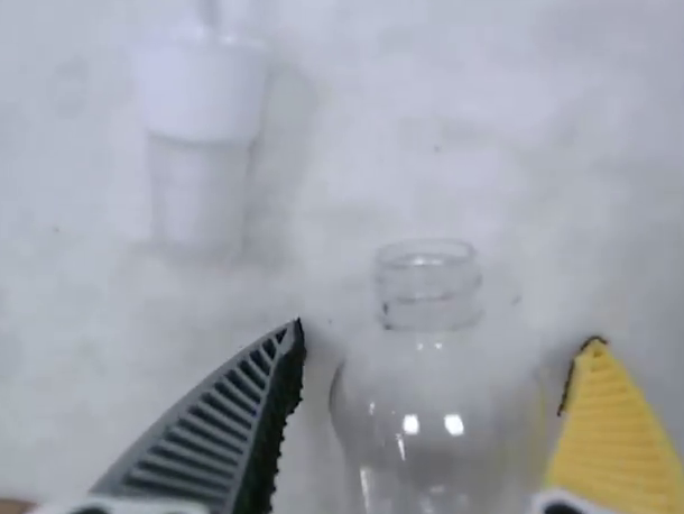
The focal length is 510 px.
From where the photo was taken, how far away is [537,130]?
0.104m

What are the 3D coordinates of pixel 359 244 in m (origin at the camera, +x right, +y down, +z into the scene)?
(0.004, -0.003, 0.117)

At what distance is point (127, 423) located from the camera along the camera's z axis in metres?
0.140

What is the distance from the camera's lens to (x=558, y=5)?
0.317 feet

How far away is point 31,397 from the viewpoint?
13.9 cm

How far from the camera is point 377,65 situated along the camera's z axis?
10.3 centimetres

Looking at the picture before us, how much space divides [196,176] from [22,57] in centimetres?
4.4

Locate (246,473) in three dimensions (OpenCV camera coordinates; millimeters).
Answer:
(-16, 36, 84)

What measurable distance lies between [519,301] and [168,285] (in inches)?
3.31

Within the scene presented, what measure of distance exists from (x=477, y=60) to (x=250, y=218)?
5.9 cm

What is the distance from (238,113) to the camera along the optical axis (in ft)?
0.344

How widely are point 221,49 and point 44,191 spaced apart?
55 millimetres

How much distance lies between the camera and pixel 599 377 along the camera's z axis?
104 millimetres

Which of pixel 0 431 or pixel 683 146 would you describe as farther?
pixel 0 431

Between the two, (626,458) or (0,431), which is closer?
(626,458)

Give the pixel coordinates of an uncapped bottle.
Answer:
[431,415]

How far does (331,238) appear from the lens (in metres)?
0.117
